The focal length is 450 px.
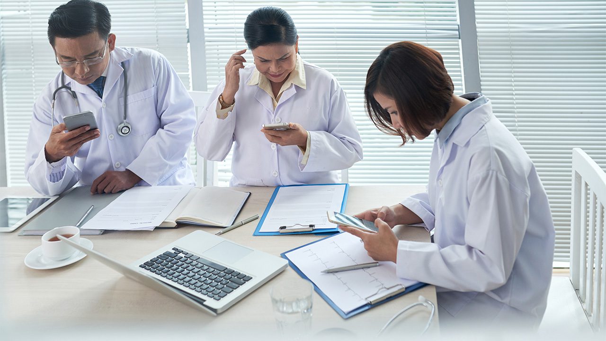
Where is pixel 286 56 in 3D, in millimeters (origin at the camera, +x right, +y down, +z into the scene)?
(-62, -430, 1711)

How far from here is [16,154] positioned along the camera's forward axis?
8.70 ft

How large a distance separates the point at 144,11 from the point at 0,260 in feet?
8.39

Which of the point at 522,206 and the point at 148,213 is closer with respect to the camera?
the point at 522,206

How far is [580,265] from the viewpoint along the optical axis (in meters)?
1.38

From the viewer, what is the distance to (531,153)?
255 cm

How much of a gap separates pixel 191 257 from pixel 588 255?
1.12m

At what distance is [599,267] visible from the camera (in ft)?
3.96

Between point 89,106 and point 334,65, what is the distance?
137 centimetres

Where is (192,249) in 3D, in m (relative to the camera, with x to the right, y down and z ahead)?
(-0.29, 0.21, 1.21)

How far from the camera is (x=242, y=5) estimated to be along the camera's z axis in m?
2.64

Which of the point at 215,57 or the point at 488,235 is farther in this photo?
the point at 215,57

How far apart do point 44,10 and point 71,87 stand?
3.26ft

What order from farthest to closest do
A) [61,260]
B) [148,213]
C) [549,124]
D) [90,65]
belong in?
[549,124] → [90,65] → [148,213] → [61,260]

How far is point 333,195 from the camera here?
1560mm

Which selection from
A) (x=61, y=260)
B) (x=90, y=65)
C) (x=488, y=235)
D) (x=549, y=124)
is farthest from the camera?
(x=549, y=124)

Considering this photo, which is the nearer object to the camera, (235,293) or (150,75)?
(235,293)

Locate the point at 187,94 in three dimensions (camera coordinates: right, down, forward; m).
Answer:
(-0.53, -0.34, 2.06)

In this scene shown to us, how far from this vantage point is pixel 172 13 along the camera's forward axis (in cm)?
261

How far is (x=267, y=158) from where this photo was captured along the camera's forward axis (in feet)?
6.07

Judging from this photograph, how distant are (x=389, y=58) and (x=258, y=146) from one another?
0.86m

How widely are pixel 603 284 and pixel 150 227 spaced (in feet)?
4.05

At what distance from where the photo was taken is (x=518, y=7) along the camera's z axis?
2480mm
